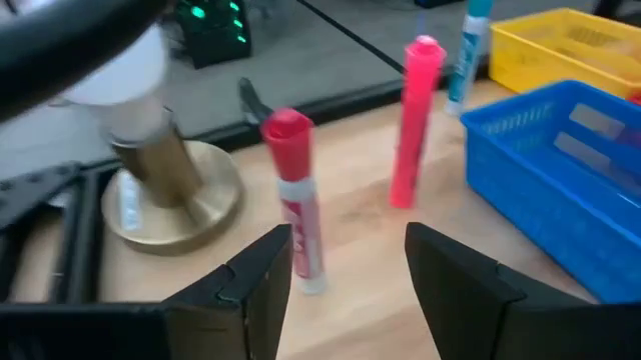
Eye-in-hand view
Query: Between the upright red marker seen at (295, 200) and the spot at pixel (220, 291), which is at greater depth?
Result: the upright red marker seen at (295, 200)
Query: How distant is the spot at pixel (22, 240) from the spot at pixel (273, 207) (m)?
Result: ~0.182 meters
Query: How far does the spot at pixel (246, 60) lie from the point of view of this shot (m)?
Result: ~2.545 meters
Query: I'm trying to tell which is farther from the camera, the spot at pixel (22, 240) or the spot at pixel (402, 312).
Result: the spot at pixel (22, 240)
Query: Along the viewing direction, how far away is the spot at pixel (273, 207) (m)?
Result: ~0.250 meters
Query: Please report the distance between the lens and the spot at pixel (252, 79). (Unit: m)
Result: ~2.309 meters
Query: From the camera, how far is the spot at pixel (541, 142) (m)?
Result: ~0.267 meters
